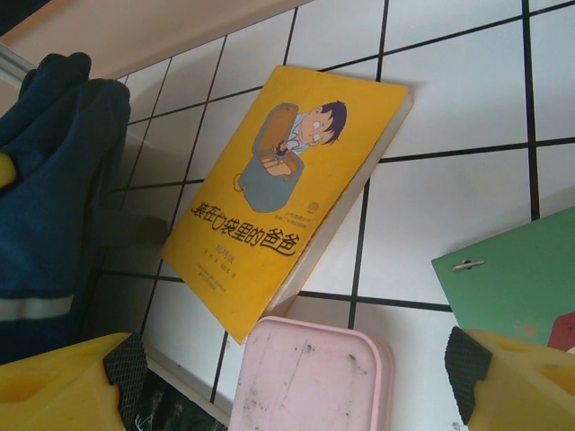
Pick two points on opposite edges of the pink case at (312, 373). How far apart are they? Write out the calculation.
Real span ≈ 9.0 cm
Opposite edges: (240, 373), (393, 373)
Span in the image = 393 − 240 = 153 px
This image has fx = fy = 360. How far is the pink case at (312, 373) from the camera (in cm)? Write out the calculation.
Depth = focal length × real span / span in the image = 360 × 9.0 / 153 = 21.2 cm
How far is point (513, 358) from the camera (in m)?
0.071
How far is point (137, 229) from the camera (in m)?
0.299
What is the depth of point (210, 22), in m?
0.446
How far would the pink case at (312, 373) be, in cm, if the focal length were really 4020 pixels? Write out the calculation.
Depth = focal length × real span / span in the image = 4020 × 9.0 / 153 = 236.5 cm
